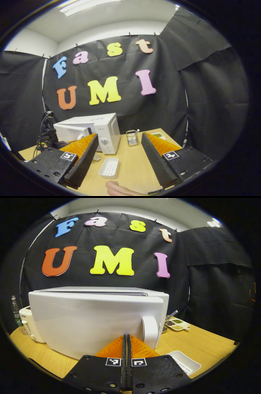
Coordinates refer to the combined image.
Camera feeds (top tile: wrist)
How far does the point at x=189, y=90 sit from the point at x=82, y=61? In mm, please. Roughly is fine. Leave out the unit.
Answer:
1316
Does the point at x=102, y=148 appear closer to the camera than the point at x=82, y=61 in this picture? (Y/N)
Answer:
Y
What's the 3D distance the point at x=102, y=148 to the point at x=116, y=73? In mm, please. Roughly is fine. Leave out the unit.
Answer:
832
Which one is more distant from the lens: the point at x=189, y=90 or the point at x=116, y=73?
Answer:
point at x=116, y=73
What distance is the point at x=72, y=102 from the camera at? In mm, please. Roughly is fine. Leave out the unit.
Answer:
854
